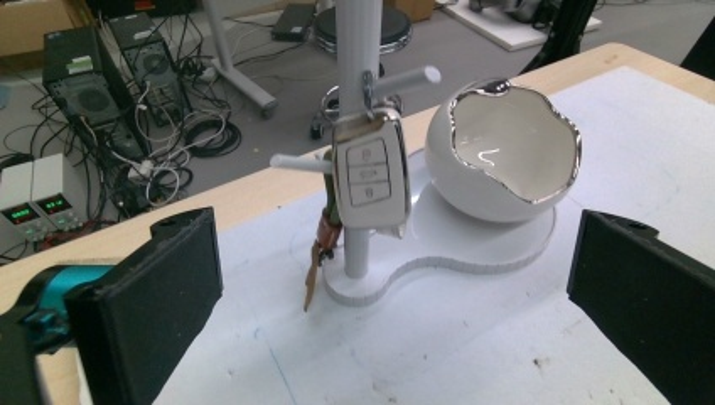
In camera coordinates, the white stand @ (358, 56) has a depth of 16.3 cm.
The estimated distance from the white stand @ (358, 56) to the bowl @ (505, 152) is 25.6 cm.
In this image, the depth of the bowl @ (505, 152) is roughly 37.1 cm.
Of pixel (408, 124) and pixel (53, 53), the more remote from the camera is pixel (53, 53).
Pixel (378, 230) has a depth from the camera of 21.9 cm.
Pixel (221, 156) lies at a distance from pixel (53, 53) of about 62.9 cm.
